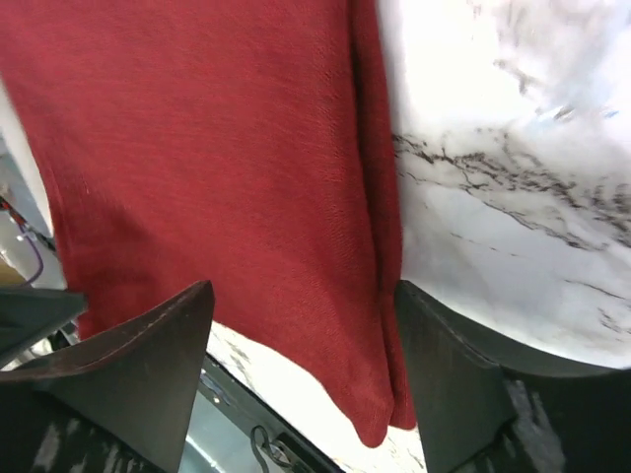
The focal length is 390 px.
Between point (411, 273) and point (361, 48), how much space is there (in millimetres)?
84

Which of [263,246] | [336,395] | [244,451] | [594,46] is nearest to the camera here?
[594,46]

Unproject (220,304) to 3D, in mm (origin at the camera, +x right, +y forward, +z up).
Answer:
(-66, 263, -44)

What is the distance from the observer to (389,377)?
18.2cm

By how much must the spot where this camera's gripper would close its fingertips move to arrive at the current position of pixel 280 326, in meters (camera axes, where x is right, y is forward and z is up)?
(-0.016, 0.082, -0.033)

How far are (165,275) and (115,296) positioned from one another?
0.048m

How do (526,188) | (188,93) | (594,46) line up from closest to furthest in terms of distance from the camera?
(594,46) → (526,188) → (188,93)

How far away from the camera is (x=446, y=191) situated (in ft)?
0.405

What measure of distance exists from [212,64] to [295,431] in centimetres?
33.4

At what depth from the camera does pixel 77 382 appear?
0.067 m

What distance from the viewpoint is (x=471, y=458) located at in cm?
7.7

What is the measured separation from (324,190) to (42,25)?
7.47 inches

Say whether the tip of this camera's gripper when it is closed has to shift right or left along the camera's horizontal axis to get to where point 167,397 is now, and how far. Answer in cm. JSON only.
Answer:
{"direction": "left", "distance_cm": 3.5}

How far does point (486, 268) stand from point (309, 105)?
0.081 meters

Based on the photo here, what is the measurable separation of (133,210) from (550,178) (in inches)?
9.61

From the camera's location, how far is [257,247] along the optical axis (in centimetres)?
19.9

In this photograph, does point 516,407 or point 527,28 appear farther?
point 527,28

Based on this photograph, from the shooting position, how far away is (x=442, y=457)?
3.79 inches

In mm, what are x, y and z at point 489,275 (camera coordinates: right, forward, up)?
(58, 132, -13)

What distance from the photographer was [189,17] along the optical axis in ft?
0.461

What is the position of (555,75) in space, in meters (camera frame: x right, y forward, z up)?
(0.055, 0.089, 0.038)

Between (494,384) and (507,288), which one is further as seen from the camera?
(507,288)

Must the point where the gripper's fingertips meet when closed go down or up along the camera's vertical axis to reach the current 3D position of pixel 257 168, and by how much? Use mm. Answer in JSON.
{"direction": "up", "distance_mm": 50}

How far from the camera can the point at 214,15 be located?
133 millimetres

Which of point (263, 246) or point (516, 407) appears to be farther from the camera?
point (263, 246)

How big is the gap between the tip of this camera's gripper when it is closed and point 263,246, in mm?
54

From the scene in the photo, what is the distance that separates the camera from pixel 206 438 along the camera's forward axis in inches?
26.77
